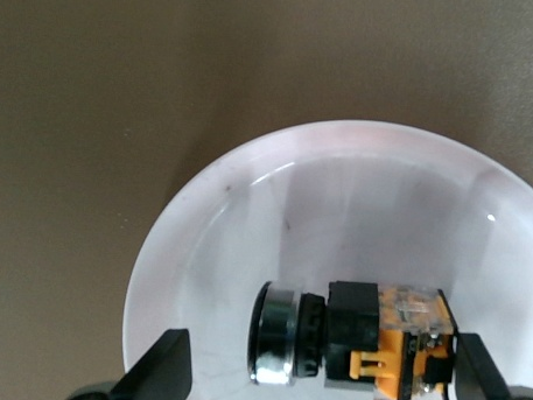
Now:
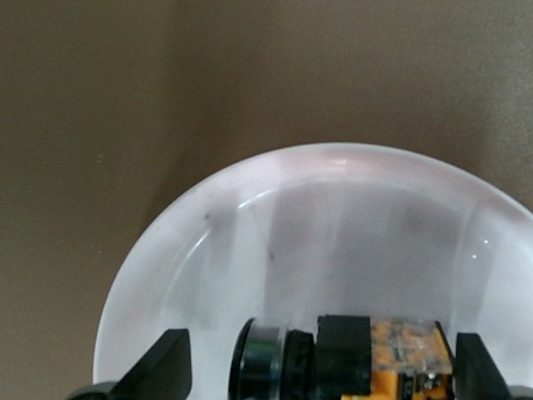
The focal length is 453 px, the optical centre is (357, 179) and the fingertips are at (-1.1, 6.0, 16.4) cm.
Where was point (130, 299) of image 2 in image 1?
[155, 265]
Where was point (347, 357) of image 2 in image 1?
[356, 318]
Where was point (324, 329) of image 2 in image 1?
[335, 294]
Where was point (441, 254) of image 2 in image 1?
[446, 226]
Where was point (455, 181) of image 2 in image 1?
[462, 158]
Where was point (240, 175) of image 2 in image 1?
[259, 150]
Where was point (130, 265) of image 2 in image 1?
[155, 234]
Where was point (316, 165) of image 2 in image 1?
[331, 141]
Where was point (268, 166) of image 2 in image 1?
[286, 141]
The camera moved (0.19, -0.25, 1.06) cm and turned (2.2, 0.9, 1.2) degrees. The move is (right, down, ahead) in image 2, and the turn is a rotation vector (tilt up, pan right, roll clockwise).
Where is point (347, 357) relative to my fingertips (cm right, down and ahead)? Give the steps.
Same point in image 1: (356, 318)
Lens distortion: small
Corrected for the turn = (356, 318) rotated by (-2.2, -0.9, -1.2) degrees = (352, 337)
Shift in y = 337 - 357 = -20 px
Pixels from centre = 337 - 179 = 158 px
Depth = (focal length × move down - pixels from centre × move ahead) / shift = (453 × (-0.25) - 158 × 1.06) / (-20) = (-113.25 - 167.48) / (-20) = -280.73 / (-20) = 14.0 cm
Right of the camera = (x - centre x) × depth / focal length = (347 - 357) × 14.0 / 453 = -0.3 cm
Down from the camera = (y - centre y) × depth / focal length = (357 - 179) × 14.0 / 453 = 5.5 cm
Offset = (right, down, depth) - fingertips = (-0.3, 5.5, 14.0) - (-1.1, 6.0, 16.4) = (0.8, -0.5, -2.4) cm
Would closing now pinch that exact spot? yes
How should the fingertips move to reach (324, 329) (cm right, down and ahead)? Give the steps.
Same point in image 1: (335, 294)
Lens distortion: small
Corrected for the turn = (335, 294) rotated by (-2.2, -0.9, -1.2) degrees = (330, 313)
Shift in y = 313 - 329 = -16 px
Pixels from centre = 313 - 179 = 134 px
Depth = (focal length × move down - pixels from centre × move ahead) / shift = (453 × (-0.25) - 134 × 1.06) / (-16) = (-113.25 - 142.04) / (-16) = -255.29 / (-16) = 16.0 cm
Right of the camera = (x - centre x) × depth / focal length = (324 - 357) × 16.0 / 453 = -1.2 cm
Down from the camera = (y - centre y) × depth / focal length = (329 - 179) × 16.0 / 453 = 5.3 cm
Offset = (right, down, depth) - fingertips = (-1.2, 5.3, 16.0) - (-1.1, 6.0, 16.4) = (-0.1, -0.7, -0.4) cm
Would closing now pinch that exact spot? yes
